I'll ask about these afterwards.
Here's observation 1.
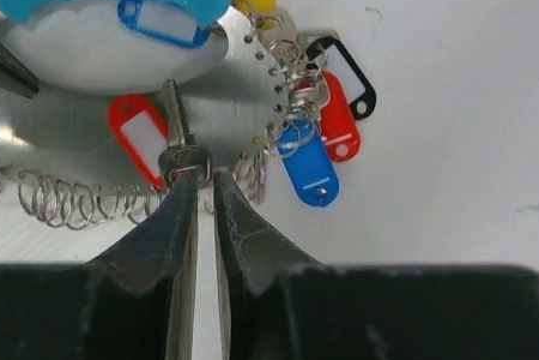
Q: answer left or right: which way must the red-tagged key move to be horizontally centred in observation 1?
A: right
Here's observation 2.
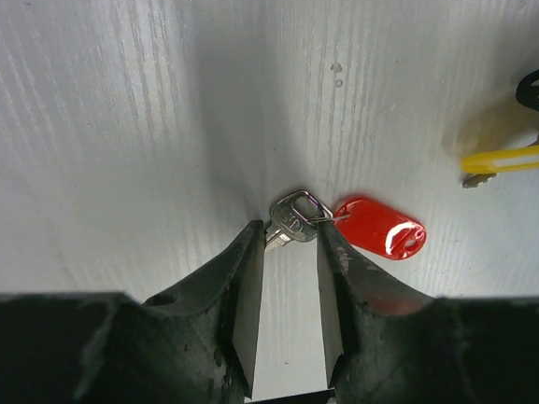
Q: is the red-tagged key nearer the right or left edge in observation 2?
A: right
